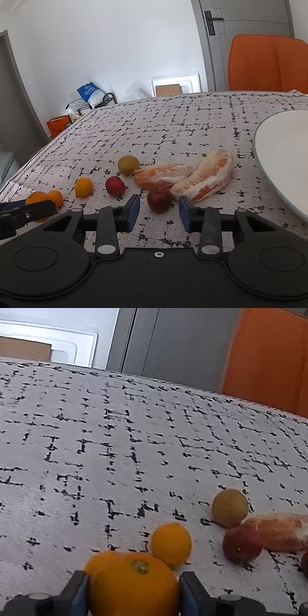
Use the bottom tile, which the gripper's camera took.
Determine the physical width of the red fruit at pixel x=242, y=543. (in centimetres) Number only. 2.4
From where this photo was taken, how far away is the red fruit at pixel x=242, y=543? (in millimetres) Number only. 223
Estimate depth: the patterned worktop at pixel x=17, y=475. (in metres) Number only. 0.245
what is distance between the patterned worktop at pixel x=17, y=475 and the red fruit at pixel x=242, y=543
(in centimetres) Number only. 15.0
